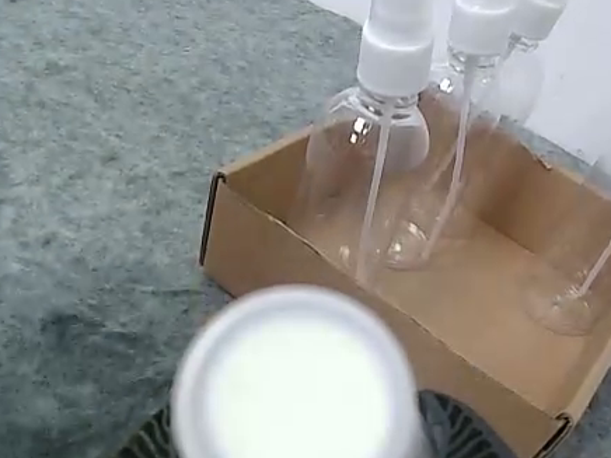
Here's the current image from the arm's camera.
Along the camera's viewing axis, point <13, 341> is 26 cm out.
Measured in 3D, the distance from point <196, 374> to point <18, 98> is 34 cm.
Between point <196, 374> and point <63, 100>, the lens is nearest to point <196, 374>.
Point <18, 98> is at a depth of 40 cm.
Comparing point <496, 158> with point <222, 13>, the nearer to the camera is point <496, 158>.
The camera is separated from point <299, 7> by 60 cm.
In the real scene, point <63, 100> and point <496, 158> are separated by 27 cm, point to point.
